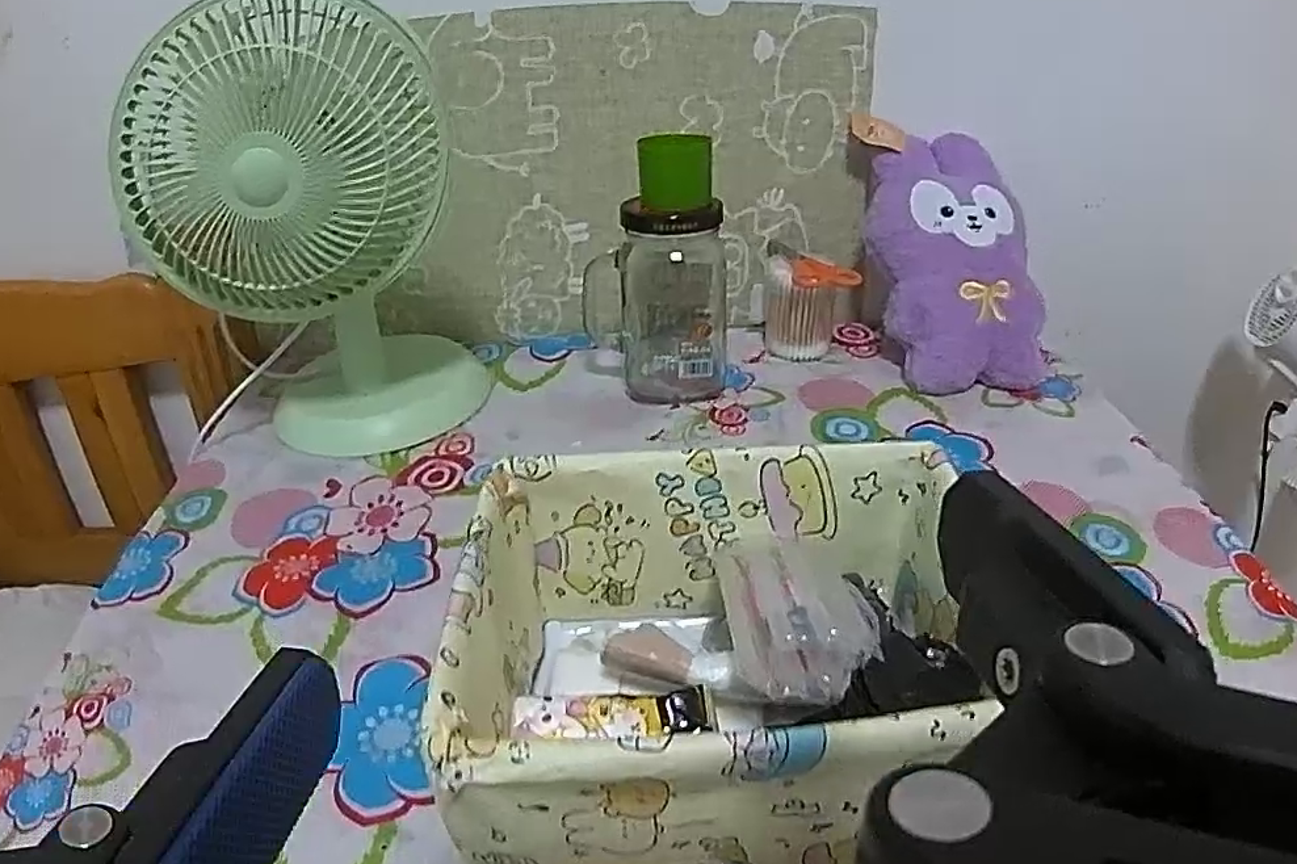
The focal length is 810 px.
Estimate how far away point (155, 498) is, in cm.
71.6
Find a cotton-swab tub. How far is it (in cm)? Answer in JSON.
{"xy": [804, 315], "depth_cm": 63.5}
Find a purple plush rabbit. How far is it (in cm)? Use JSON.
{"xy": [962, 261], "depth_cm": 58.1}
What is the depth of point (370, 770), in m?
0.310
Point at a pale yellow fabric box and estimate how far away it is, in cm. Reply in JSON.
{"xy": [687, 808], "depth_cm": 22.3}
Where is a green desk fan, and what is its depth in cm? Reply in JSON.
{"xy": [277, 204], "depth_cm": 40.7}
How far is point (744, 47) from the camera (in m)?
0.607
